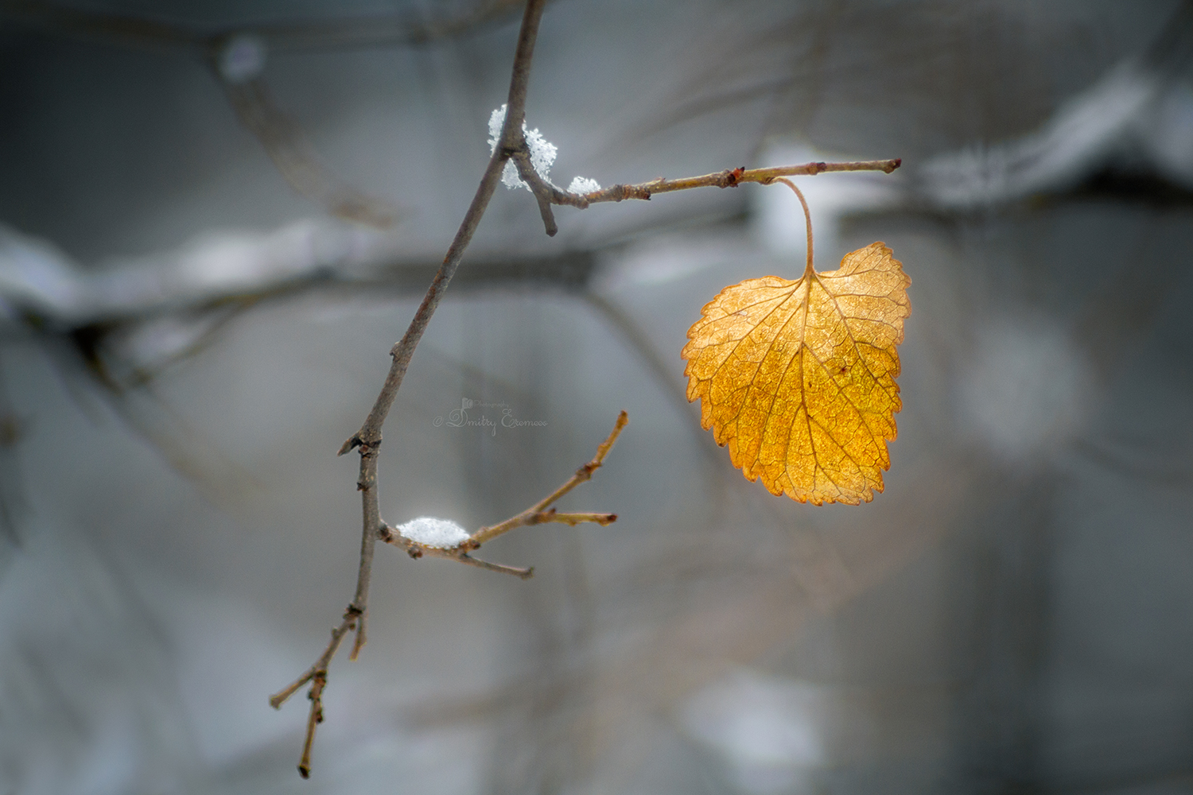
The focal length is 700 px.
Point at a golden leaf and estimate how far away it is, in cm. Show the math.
Position in the image: (806, 377)
Endpoints: (777, 494), (846, 255)
Apparent size = √((846 − 777)² + (494 − 255)²) = 249 px
True size ≈ 4.4 cm
Depth = focal length × true size ÷ apparent size = 700 × 4.4 ÷ 249 = 12.4 cm
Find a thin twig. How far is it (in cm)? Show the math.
Position in the image: (717, 183)
Endpoints: (531, 183), (899, 161)
Apparent size = √((899 − 531)² + (183 − 161)²) = 369 px
True size ≈ 5.7 cm
Depth = focal length × true size ÷ apparent size = 700 × 5.7 ÷ 369 = 10.8 cm
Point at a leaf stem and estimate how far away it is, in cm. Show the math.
Position in the image: (806, 221)
Endpoints: (790, 180), (815, 272)
Apparent size = √((815 − 790)² + (272 − 180)²) = 95 px
True size ≈ 1.7 cm
Depth = focal length × true size ÷ apparent size = 700 × 1.7 ÷ 95 = 12.5 cm
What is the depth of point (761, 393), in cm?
12.4
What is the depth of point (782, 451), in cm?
12.2
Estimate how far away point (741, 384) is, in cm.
12.5
